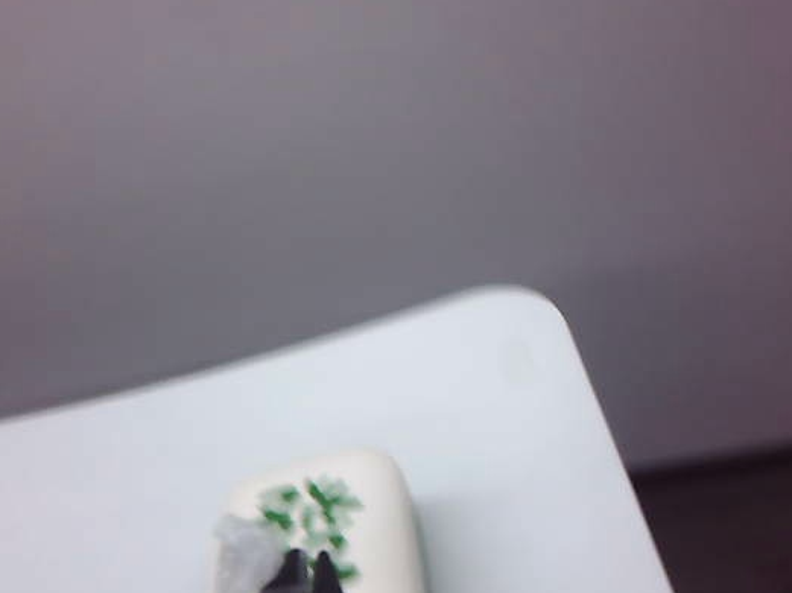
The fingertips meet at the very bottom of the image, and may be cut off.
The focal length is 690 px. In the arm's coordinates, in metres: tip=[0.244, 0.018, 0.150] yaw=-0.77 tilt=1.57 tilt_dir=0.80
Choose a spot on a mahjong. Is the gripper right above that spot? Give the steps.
Mahjong: at (371, 543)
Where the gripper would land: below the image
Gap right in the image ≈ -0.033 m
Gap up in the image ≈ 0.120 m
Image right, in the arm's axes = (cos(yaw), sin(yaw)) = (cos(-0.77), sin(-0.77)) = (0.718, -0.696)
Image up, in the arm's axes = (-sin(yaw), cos(yaw)) = (0.696, 0.718)
Move = gap right * image right + gap up * image up = -0.033 * (0.718, -0.696) + 0.120 * (0.696, 0.718) = (0.060, 0.109) m
New position = tip + move = (0.244, 0.018) + (0.060, 0.109) = (0.304, 0.127) m
Length of the move = sqrt(0.060^2 + 0.109^2) = 0.124 m
Lined up (within 0.02 m)? 0.124 >= 0.02, so no
